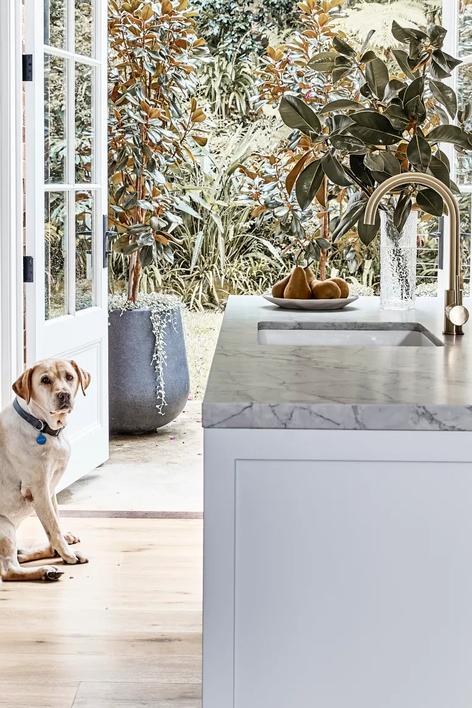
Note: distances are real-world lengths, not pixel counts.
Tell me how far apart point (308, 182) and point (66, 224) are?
4.89 feet

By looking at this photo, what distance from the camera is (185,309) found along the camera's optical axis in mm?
7569

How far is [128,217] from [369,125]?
3.08 m

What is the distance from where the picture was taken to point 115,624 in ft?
10.5

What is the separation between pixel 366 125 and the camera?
110 inches

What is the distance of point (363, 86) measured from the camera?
2.90 metres

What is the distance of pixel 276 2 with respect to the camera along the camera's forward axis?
26.0 ft

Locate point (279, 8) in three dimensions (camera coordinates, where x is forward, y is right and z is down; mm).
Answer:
(7951, 309, -2453)

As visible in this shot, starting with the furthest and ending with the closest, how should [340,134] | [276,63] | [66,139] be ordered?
[276,63], [66,139], [340,134]

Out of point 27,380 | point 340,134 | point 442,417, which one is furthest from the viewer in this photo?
point 27,380

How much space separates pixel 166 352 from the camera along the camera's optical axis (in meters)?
5.51

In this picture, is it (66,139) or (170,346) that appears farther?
(170,346)

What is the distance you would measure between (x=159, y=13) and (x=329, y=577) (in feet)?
14.9

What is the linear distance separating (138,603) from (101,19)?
7.77ft

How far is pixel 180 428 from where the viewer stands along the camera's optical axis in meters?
5.90

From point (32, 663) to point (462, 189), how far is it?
2516 mm

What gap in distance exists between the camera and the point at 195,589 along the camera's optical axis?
3.47 m

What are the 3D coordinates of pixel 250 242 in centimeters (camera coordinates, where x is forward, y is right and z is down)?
(754, 10, -75)

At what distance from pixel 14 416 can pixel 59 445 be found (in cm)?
17

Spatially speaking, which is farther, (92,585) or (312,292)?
(92,585)

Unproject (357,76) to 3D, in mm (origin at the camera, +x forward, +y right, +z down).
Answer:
(7311, 793, -1804)

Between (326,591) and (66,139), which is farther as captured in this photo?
(66,139)

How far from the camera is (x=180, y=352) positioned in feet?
18.5
